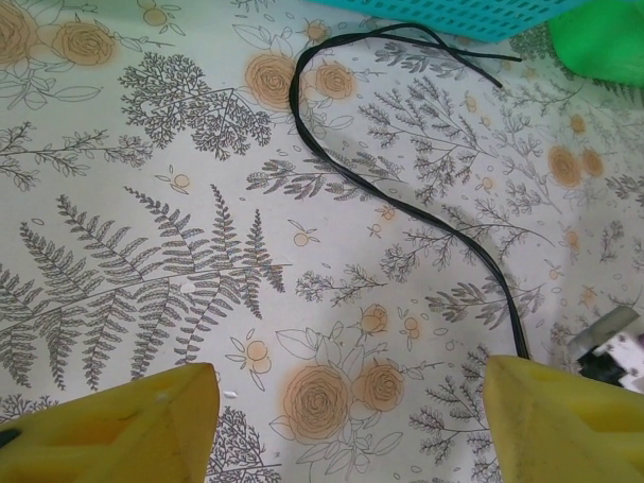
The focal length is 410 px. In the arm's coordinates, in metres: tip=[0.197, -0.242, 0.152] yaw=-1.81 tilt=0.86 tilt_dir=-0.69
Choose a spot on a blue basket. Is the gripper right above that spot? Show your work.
Blue basket: pixel (489, 7)
Where the gripper would land: (231, 369)
Offset right in the picture: about 0.155 m
Offset up in the picture: about 0.243 m
Picture right, in the arm's axes = (cos(yaw), sin(yaw)) = (cos(-1.81), sin(-1.81)) = (-0.237, -0.972)
Picture up, in the arm's axes = (-sin(yaw), cos(yaw)) = (0.972, -0.237)
Move = offset right * picture right + offset up * picture up = 0.155 * (-0.237, -0.972) + 0.243 * (0.972, -0.237) = (0.199, -0.208) m
Goal = tip + move = (0.197, -0.242) + (0.199, -0.208) = (0.396, -0.450) m
Length of the move = sqrt(0.199^2 + (-0.208)^2) = 0.288 m
Lined up (within 0.02 m)? 0.288 >= 0.02, so no
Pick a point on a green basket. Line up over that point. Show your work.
Green basket: pixel (609, 39)
Where the gripper would land: (231, 369)
Offset right in the picture: about 0.279 m
Offset up in the picture: about 0.252 m
Picture right, in the arm's axes = (cos(yaw), sin(yaw)) = (cos(-1.81), sin(-1.81)) = (-0.237, -0.972)
Picture up, in the arm's axes = (-sin(yaw), cos(yaw)) = (0.972, -0.237)
Move = offset right * picture right + offset up * picture up = 0.279 * (-0.237, -0.972) + 0.252 * (0.972, -0.237) = (0.179, -0.331) m
Goal = tip + move = (0.197, -0.242) + (0.179, -0.331) = (0.376, -0.573) m
Length of the move = sqrt(0.179^2 + (-0.331)^2) = 0.376 m
Lined up before moving (within 0.02 m)? 0.376 >= 0.02, so no
